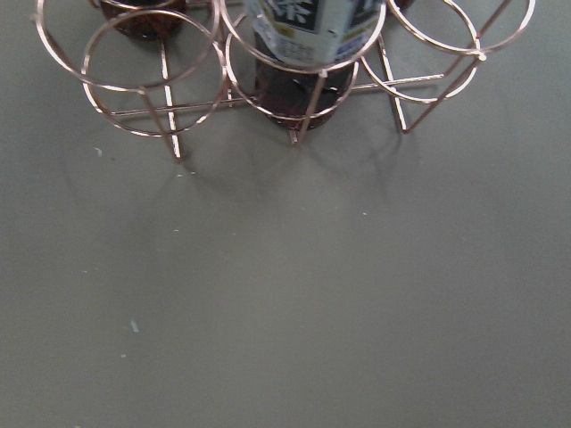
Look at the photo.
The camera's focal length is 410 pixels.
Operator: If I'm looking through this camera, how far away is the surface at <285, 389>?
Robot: 11.5 inches
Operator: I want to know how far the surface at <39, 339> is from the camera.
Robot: 11.1 inches
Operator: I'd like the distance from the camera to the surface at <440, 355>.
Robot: 12.1 inches
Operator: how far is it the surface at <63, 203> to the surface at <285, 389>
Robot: 8.2 inches
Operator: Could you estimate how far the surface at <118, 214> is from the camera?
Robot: 11.9 inches
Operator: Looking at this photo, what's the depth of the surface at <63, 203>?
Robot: 11.8 inches
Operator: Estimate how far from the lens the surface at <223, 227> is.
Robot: 12.1 inches
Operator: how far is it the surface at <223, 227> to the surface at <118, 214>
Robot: 3.0 inches
